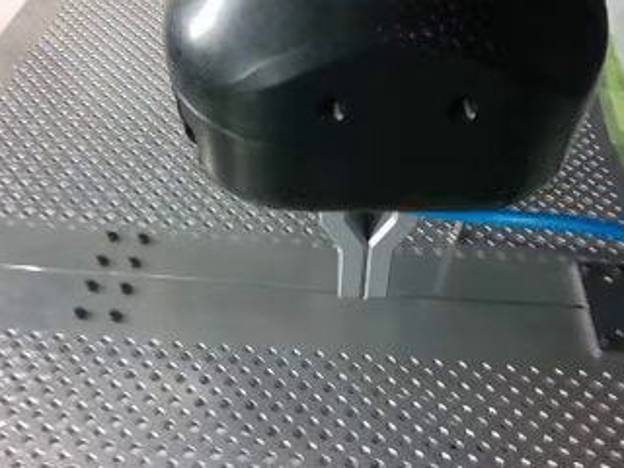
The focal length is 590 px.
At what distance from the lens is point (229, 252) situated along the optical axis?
1.865 feet

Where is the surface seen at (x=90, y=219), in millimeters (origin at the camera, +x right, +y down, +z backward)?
(-219, -14, -593)

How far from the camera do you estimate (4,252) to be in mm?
561

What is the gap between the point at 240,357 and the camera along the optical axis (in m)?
0.491

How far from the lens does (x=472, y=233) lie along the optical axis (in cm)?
59.4

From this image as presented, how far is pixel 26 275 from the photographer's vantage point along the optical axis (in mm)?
543

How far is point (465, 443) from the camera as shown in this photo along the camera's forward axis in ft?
1.462

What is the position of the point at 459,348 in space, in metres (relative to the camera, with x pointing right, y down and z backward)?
(0.126, 0.098, -0.503)

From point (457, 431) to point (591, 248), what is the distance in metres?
0.251

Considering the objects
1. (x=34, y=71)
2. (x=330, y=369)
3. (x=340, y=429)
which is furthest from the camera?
(x=34, y=71)

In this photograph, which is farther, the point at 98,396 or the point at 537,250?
the point at 537,250

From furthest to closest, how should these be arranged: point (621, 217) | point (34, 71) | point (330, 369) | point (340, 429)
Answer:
point (34, 71) > point (621, 217) > point (330, 369) > point (340, 429)

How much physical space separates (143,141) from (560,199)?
1.513 ft

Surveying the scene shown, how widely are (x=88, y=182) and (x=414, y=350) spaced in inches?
14.86

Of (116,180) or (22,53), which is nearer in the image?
(116,180)

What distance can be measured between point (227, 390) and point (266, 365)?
38 millimetres

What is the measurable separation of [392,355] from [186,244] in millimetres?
225

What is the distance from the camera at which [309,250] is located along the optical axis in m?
0.573

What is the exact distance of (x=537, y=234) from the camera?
59.3 centimetres

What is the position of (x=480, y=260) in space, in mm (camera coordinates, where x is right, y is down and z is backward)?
(163, 25, -569)

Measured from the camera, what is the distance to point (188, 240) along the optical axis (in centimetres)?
57.6

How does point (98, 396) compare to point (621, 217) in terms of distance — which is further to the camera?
point (621, 217)

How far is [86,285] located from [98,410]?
12.3 centimetres
